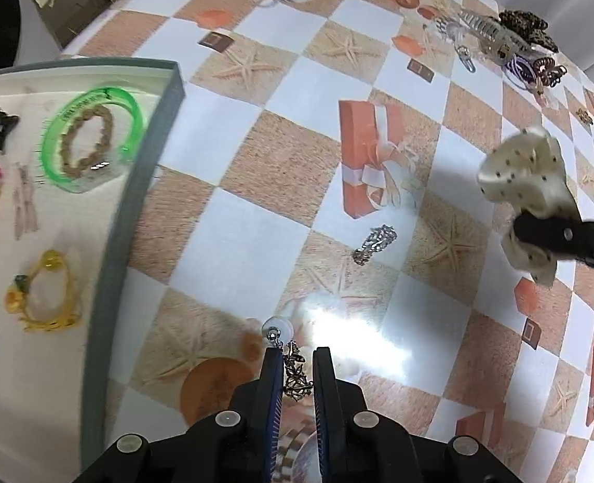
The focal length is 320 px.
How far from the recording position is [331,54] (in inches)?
9.30

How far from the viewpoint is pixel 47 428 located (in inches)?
5.32

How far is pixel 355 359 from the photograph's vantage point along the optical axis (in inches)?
7.20

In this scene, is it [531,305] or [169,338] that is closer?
[169,338]

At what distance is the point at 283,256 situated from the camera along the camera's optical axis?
0.626ft

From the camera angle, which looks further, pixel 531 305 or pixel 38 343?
pixel 531 305

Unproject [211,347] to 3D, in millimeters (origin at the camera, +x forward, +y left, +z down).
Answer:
(172, 49, 60)

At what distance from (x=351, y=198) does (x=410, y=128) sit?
85mm

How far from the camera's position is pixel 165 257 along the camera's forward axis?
17.9cm

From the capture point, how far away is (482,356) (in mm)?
196

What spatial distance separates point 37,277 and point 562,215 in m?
0.31

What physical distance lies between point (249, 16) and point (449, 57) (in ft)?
0.66

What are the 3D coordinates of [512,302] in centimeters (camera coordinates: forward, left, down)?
(21.0, -17.2, 4.4)

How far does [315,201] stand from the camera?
0.663 ft

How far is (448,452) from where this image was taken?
5.8 cm

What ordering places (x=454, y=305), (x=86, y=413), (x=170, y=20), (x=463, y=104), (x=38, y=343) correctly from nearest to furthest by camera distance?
(x=86, y=413) → (x=38, y=343) → (x=454, y=305) → (x=170, y=20) → (x=463, y=104)

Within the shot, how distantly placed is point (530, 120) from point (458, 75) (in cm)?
10.2

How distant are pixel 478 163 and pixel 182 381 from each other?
274 millimetres

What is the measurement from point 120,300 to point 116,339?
2.4 cm

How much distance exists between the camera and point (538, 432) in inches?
7.41

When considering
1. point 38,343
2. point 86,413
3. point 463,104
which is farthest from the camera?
point 463,104

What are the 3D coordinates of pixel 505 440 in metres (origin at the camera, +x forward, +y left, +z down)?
(0.183, -0.173, 0.157)

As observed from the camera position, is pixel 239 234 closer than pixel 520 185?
No
